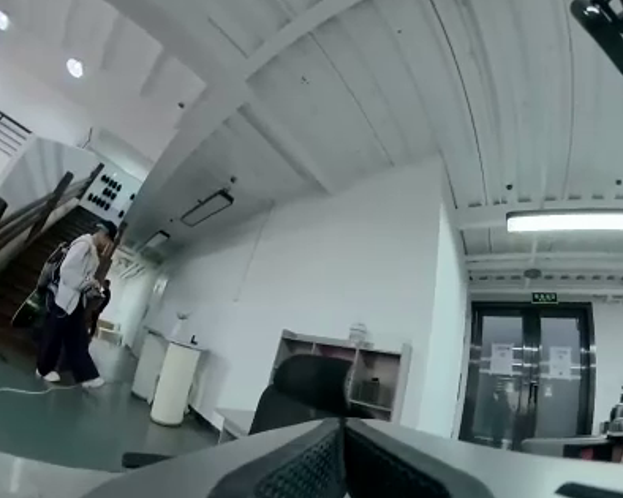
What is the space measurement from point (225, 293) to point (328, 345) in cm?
168.0

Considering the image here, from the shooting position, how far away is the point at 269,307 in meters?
1.986

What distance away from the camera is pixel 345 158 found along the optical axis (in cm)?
215.8

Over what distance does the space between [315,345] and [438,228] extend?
1.067m

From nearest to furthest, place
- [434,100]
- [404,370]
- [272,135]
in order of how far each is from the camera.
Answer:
[404,370] < [434,100] < [272,135]

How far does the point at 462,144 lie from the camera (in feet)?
5.347

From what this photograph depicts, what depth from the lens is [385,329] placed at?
48.86 inches

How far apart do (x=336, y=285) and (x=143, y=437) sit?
1816mm

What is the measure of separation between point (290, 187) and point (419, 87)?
1.605 m

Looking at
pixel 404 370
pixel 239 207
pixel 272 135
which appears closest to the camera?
pixel 404 370

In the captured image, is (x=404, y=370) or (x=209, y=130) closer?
(x=404, y=370)

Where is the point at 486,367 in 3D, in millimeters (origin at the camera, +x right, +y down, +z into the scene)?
(2492, 1595, 2575)

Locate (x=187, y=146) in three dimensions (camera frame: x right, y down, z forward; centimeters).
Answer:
(-116.0, -99.6, 217.0)

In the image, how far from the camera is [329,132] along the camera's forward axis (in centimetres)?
197.2

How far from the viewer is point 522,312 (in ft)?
8.779

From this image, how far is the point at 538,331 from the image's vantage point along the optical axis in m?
2.395

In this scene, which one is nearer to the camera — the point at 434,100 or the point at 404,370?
the point at 404,370

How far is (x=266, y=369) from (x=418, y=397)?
3.727 ft

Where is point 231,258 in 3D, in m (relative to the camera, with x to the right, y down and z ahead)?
(-0.996, 0.098, 2.979)

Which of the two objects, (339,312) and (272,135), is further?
(272,135)

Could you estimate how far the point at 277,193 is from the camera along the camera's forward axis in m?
2.819

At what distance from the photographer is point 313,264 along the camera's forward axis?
1.922 meters

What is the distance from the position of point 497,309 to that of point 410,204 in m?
2.740
